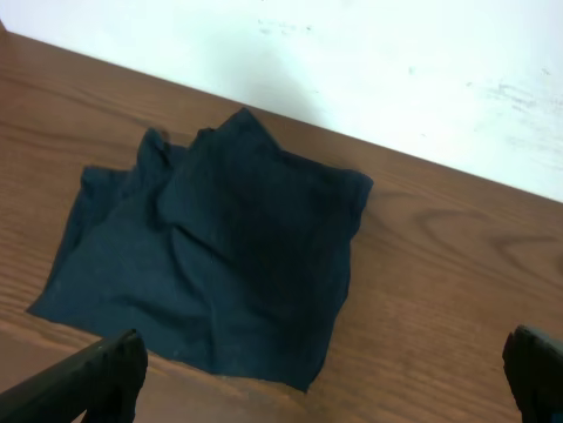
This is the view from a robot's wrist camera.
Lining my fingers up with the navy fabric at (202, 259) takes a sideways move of one hundred twenty-four millimetres left.
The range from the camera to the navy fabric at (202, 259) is three hundred seventy-nine millimetres.
